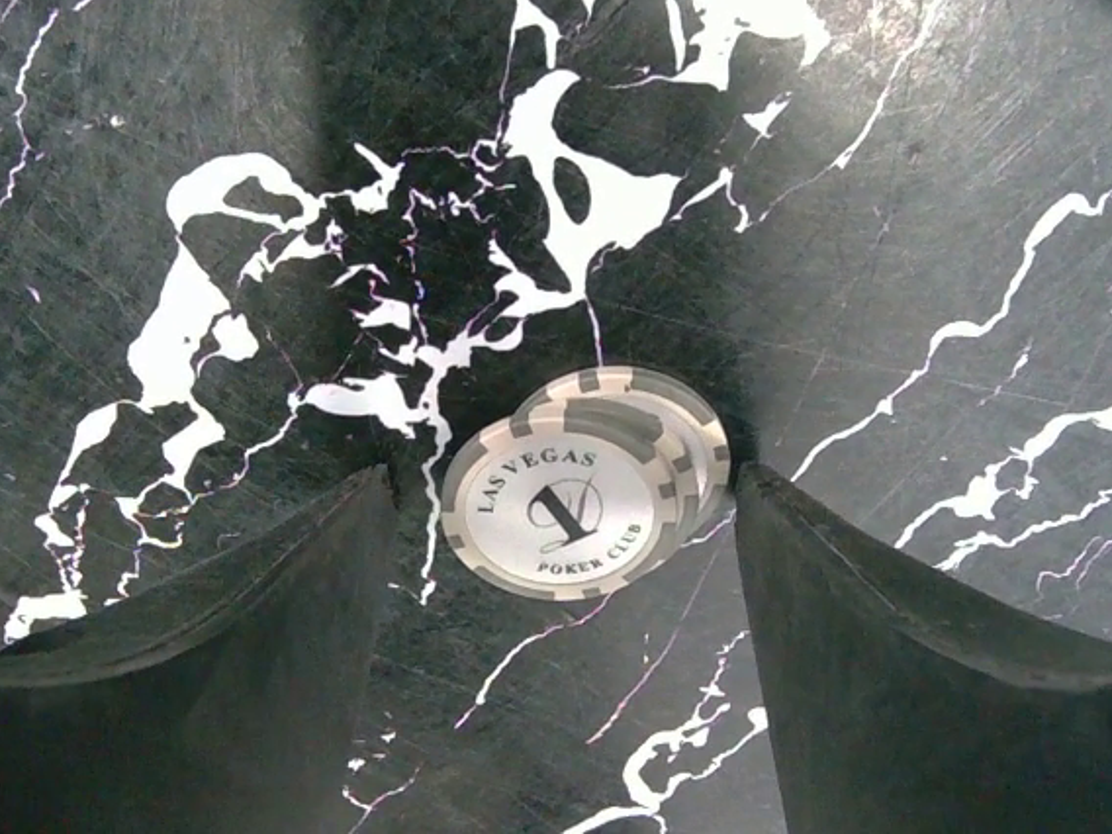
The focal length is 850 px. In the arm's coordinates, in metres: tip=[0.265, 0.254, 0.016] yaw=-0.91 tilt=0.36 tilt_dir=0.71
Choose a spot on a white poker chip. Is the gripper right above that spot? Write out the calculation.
White poker chip: pixel (568, 496)
Going straight down, the gripper lands at: (562, 481)
Gap right in the image ≈ 0.001 m
Gap up in the image ≈ 0.004 m
Image right, in the arm's axes = (cos(yaw), sin(yaw)) = (cos(-0.91), sin(-0.91)) = (0.614, -0.790)
Image up, in the arm's axes = (-sin(yaw), cos(yaw)) = (0.790, 0.614)
Move = gap right × image right + gap up × image up = 0.001 × (0.614, -0.790) + 0.004 × (0.790, 0.614) = (0.004, 0.002) m
Goal = tip + move = (0.265, 0.254) + (0.004, 0.002) = (0.269, 0.256) m
Length of the move = √(0.004² + 0.002²) = 0.004 m
Lined up (within 0.02 m)? 0.004 < 0.02, so yes
